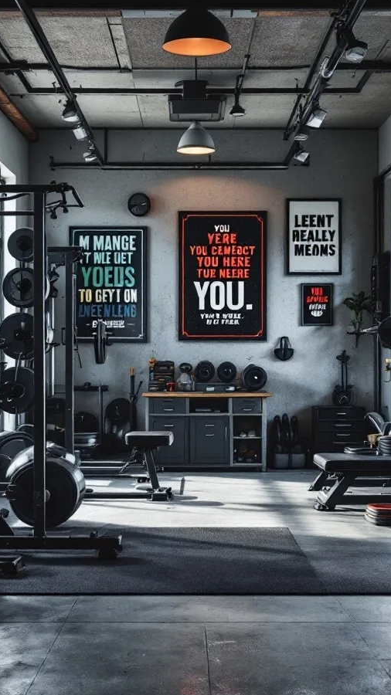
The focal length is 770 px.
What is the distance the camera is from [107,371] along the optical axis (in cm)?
932

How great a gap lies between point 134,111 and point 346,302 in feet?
10.8

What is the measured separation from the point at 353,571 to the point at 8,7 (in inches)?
176

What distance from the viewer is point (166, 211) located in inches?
369

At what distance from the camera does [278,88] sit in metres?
7.84

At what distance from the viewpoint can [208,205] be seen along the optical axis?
9.36 m

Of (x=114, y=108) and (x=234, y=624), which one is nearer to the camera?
(x=234, y=624)

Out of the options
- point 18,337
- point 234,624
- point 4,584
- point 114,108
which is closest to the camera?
point 234,624

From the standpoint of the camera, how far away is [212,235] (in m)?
9.33

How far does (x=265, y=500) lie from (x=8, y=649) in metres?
3.94

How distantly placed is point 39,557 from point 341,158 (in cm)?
654

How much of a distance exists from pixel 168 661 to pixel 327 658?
24.3 inches

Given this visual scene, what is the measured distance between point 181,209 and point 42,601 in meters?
6.34

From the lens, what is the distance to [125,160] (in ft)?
30.7

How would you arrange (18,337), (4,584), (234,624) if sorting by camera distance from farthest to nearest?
(18,337), (4,584), (234,624)

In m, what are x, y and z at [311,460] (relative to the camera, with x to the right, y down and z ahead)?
(1.36, 1.32, 8.99)

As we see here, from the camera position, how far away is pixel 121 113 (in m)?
8.73

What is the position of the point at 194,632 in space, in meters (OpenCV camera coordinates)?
(0.00, 1.22, 3.30)

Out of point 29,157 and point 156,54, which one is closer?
point 156,54

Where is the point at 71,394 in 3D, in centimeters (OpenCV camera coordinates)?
(-100, 38, 620)

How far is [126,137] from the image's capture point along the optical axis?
9365 mm

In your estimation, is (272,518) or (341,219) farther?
(341,219)

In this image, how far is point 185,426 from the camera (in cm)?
869
